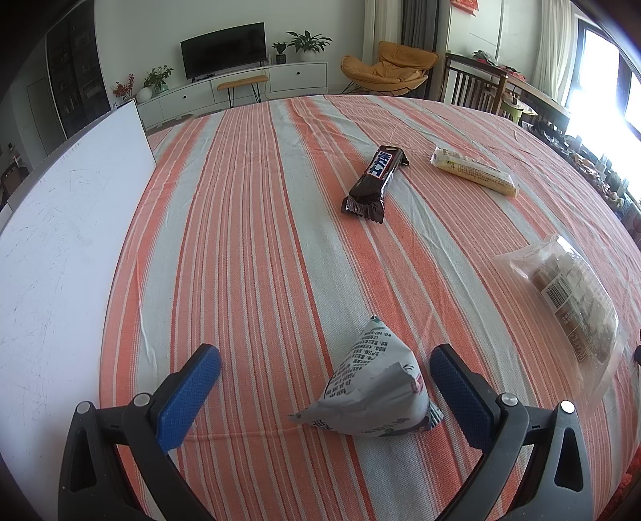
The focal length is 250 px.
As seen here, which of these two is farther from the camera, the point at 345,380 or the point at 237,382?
the point at 237,382

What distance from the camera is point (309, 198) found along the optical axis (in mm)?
182

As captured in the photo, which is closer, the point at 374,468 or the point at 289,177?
the point at 374,468

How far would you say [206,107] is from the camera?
1863mm

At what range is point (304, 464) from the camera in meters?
0.083

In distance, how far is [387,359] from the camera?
0.261 feet

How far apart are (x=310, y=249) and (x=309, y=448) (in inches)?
4.36

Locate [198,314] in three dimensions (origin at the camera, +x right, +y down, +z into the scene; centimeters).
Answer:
(-7.0, 2.2, 12.5)

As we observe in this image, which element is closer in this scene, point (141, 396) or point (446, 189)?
point (141, 396)

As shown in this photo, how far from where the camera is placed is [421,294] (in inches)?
5.21

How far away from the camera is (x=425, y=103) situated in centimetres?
40.4

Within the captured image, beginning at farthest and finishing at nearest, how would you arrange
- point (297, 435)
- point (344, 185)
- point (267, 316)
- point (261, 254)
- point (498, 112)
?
point (498, 112) → point (344, 185) → point (261, 254) → point (267, 316) → point (297, 435)

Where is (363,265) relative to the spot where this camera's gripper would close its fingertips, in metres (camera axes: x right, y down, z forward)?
(0.024, -0.041, 0.014)

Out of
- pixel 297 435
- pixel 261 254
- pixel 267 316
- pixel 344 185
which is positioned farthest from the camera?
pixel 344 185

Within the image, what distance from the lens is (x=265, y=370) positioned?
0.108m

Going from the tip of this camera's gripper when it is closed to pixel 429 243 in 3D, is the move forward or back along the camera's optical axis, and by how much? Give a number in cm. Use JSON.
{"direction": "forward", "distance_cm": 2.6}

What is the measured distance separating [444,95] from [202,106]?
2370 millimetres

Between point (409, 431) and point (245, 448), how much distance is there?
7.0 cm

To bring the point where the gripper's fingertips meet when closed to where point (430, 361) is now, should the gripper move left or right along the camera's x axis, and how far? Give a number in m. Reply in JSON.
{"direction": "right", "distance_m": 0.052}

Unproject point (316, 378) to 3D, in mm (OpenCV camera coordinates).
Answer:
(-3, 47, 107)

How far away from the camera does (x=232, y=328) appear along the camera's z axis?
4.76 inches

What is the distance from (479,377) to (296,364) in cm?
8.1

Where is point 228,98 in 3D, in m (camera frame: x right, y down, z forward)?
(-0.953, -1.774, 1.869)

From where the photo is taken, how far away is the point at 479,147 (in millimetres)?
272

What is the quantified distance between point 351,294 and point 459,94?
240.2 cm

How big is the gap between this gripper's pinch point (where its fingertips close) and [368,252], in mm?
60

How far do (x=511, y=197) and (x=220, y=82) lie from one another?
2.655m
